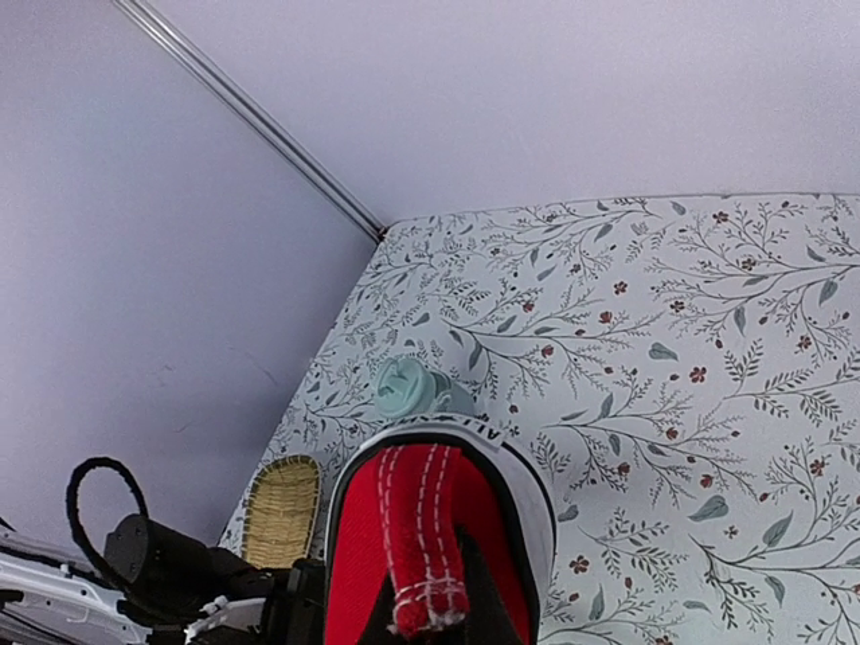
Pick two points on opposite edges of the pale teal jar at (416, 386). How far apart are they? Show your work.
Actual size: about 8.9 cm
Edges: (376, 388), (459, 384)
Size in pixels = sqrt((459 - 376)^2 + (388 - 384)^2) = 83 px
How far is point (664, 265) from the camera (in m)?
0.454
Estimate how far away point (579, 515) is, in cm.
37.0
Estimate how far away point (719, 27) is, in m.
0.288
